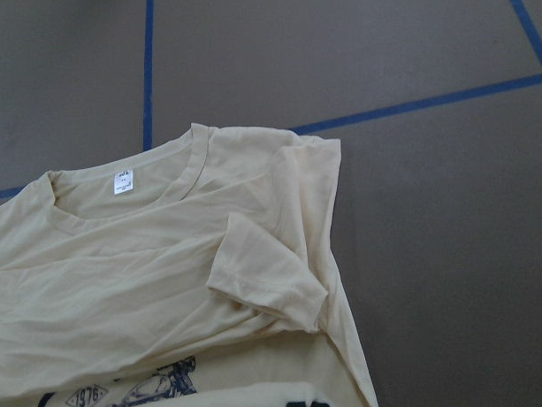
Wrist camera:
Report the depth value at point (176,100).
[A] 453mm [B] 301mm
A
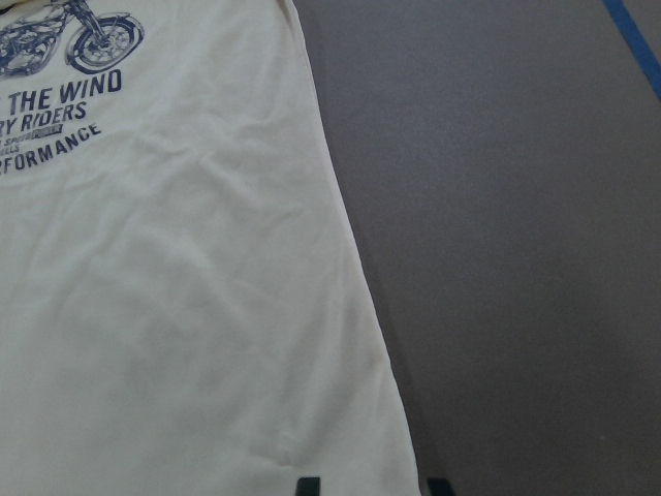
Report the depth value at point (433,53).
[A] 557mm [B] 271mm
B
